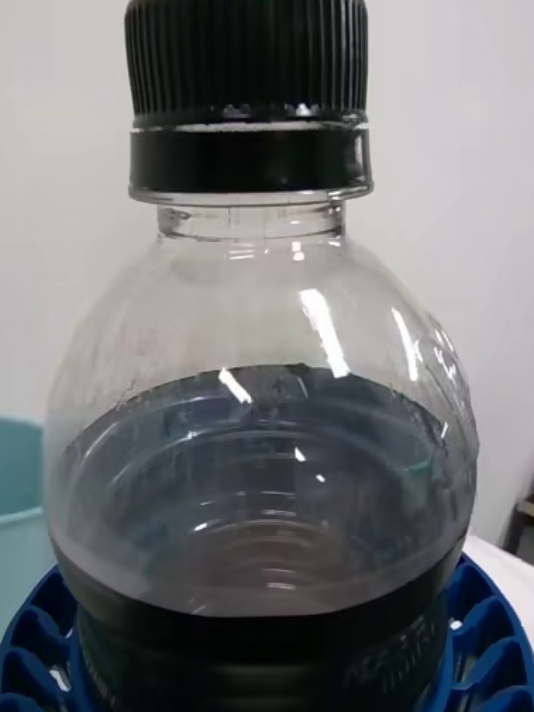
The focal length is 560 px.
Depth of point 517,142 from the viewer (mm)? 918 millimeters
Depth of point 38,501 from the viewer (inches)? 16.0 inches
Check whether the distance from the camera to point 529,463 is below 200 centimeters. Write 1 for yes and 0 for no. 1
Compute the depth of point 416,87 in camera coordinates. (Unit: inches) 27.5 inches
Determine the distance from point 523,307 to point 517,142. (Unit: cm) 35.1 centimeters
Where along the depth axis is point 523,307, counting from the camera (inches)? 44.5 inches
